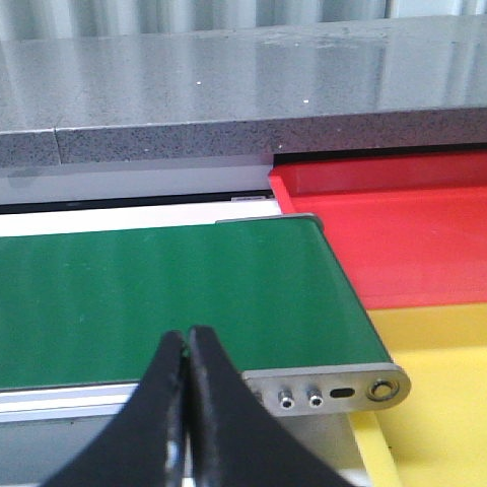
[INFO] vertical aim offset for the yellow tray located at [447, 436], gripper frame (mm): down: 134
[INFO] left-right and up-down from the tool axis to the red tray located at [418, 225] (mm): right: 218, down: 93
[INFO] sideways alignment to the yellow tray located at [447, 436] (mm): right: 142
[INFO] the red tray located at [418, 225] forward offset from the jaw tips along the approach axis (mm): 357
